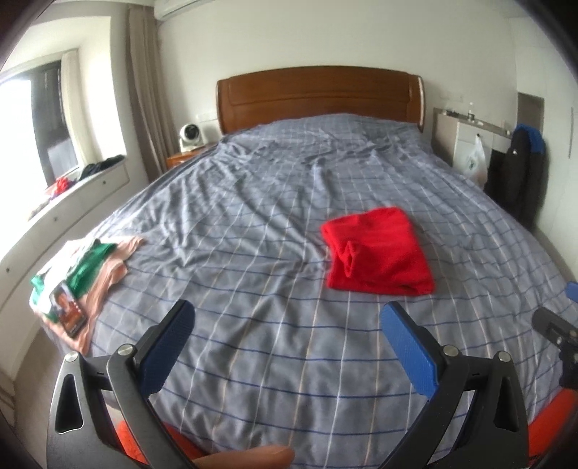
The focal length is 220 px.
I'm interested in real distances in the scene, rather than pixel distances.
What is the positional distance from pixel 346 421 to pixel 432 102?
7.547 ft

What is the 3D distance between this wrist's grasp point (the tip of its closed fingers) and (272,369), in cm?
19.1

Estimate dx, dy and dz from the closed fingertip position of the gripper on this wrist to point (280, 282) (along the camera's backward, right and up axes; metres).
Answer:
(-0.259, -0.010, -0.042)

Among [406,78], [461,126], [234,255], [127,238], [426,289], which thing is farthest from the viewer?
[406,78]

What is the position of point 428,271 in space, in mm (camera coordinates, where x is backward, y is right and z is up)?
(-328, 246, -56)

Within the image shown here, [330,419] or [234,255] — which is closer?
[330,419]

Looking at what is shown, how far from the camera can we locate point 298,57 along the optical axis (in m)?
1.447

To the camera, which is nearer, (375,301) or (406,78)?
(375,301)

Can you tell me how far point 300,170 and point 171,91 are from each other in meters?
2.022

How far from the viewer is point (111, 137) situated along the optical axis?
155.2cm

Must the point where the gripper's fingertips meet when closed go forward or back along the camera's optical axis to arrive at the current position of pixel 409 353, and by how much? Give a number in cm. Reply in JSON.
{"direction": "back", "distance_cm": 5.7}

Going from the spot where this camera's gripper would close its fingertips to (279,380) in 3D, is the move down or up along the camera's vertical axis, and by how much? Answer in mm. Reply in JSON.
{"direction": "down", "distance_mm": 149}

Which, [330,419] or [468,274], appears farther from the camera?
[468,274]

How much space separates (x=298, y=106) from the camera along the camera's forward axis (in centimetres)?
160.6

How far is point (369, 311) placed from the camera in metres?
0.320

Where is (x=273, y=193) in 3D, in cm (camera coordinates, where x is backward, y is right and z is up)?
(-68.9, -4.2, 14.3)

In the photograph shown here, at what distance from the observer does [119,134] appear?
153.8 cm

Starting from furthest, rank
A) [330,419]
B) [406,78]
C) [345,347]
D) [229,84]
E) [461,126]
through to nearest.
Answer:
[229,84], [406,78], [461,126], [345,347], [330,419]

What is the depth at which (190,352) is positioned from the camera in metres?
0.281

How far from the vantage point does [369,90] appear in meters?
1.433

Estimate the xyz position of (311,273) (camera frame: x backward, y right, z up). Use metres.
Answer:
(-0.409, 0.046, -0.063)

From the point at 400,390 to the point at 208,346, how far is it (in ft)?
0.909

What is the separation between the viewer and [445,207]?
553mm

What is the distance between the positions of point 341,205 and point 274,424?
54.3cm

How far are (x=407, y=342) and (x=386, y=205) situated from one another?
0.580 metres

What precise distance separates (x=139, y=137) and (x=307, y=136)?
1.743 m

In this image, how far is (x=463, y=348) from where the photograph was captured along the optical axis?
0.745 feet
